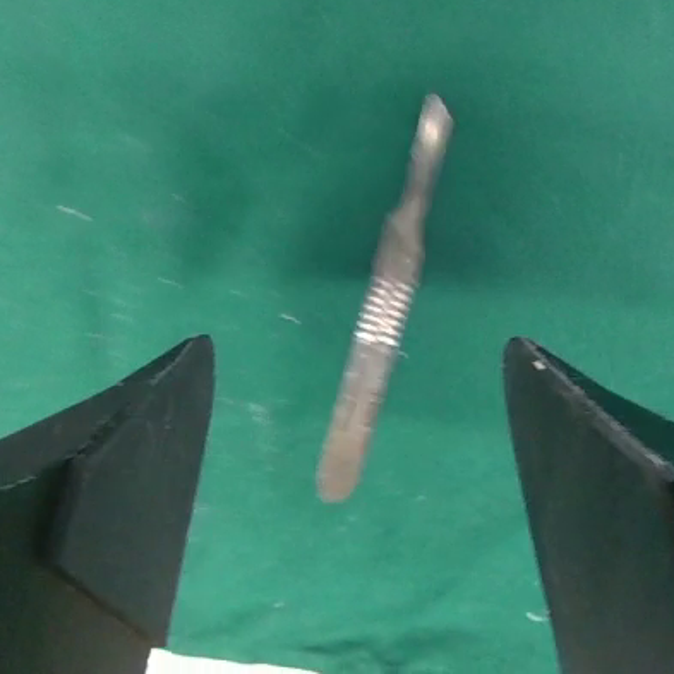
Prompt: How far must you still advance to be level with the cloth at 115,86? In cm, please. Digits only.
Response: 4.4

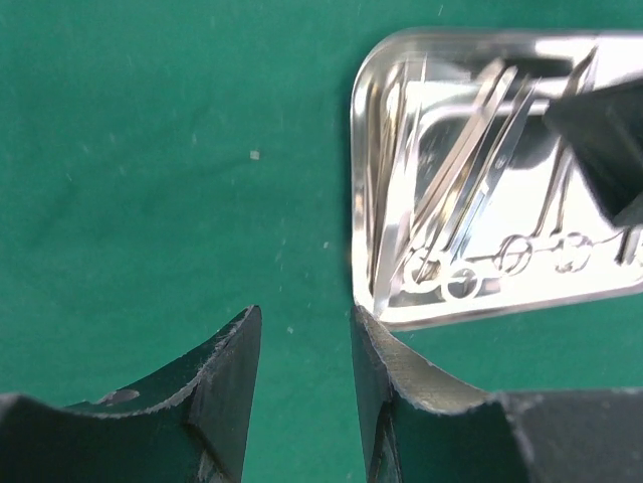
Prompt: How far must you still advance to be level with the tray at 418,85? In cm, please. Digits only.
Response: 11.7

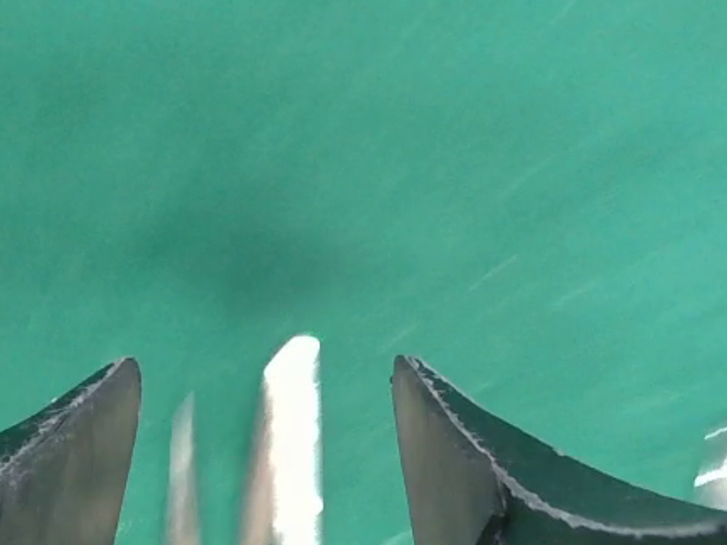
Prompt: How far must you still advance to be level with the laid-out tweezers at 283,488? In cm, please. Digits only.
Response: 1.2

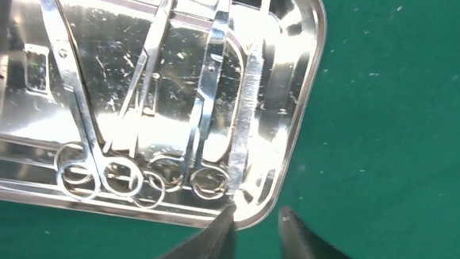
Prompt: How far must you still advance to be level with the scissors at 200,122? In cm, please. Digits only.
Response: 7.0

